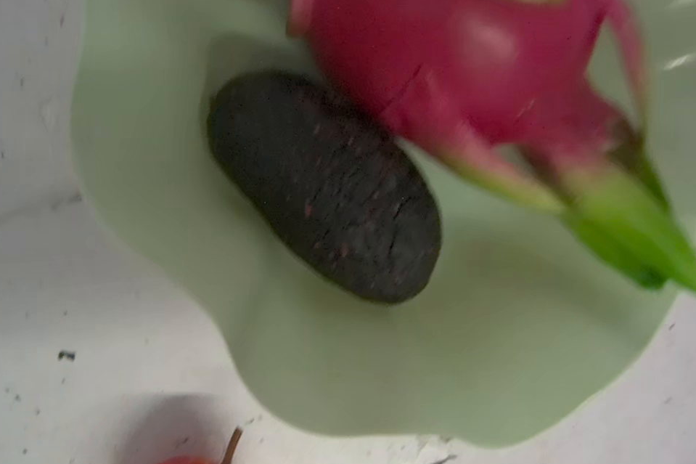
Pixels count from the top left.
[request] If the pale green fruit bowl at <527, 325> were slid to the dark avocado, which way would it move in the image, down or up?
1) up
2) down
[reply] 1)
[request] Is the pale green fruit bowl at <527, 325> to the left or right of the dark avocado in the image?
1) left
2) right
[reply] 2)
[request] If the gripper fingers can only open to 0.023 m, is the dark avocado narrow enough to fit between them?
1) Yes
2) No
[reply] 2)
